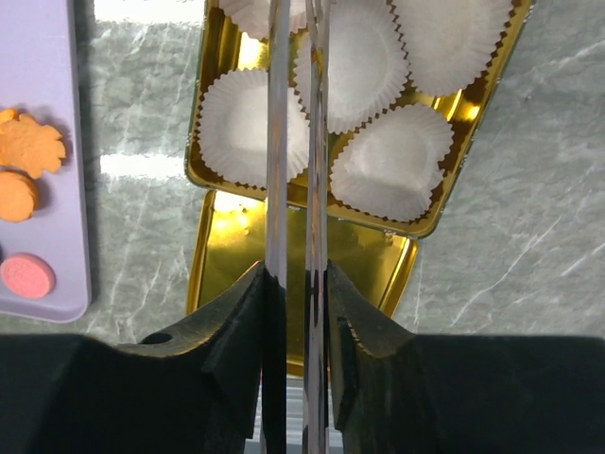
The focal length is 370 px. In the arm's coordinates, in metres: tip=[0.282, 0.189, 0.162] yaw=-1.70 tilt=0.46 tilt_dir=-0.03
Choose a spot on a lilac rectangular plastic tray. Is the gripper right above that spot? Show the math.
Lilac rectangular plastic tray: at (39, 66)
Spot straight below the gripper: (296, 271)
Error right in the image ≈ -0.194 m
Error up in the image ≈ 0.075 m
Image right, in the arm's axes = (cos(yaw), sin(yaw)) = (cos(-1.70), sin(-1.70)) = (-0.129, -0.992)
Image up, in the arm's axes = (-sin(yaw), cos(yaw)) = (0.992, -0.129)
Move = error right * image right + error up * image up = -0.194 * (-0.129, -0.992) + 0.075 * (0.992, -0.129) = (0.099, 0.183) m
Goal = tip + move = (0.282, 0.189) + (0.099, 0.183) = (0.381, 0.372) m
Length of the move = sqrt(0.099^2 + 0.183^2) = 0.208 m
Lined up (within 0.02 m)? 0.208 >= 0.02, so no
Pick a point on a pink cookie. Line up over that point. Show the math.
Pink cookie: at (28, 276)
Spot straight below the gripper: (296, 271)
Error right in the image ≈ -0.255 m
Error up in the image ≈ -0.098 m
Image right, in the arm's axes = (cos(yaw), sin(yaw)) = (cos(-1.70), sin(-1.70)) = (-0.129, -0.992)
Image up, in the arm's axes = (-sin(yaw), cos(yaw)) = (0.992, -0.129)
Move = error right * image right + error up * image up = -0.255 * (-0.129, -0.992) + (-0.098) * (0.992, -0.129) = (-0.064, 0.266) m
Goal = tip + move = (0.282, 0.189) + (-0.064, 0.266) = (0.218, 0.455) m
Length of the move = sqrt((-0.064)^2 + 0.266^2) = 0.274 m
Lined up already (within 0.02 m)? 0.274 >= 0.02, so no
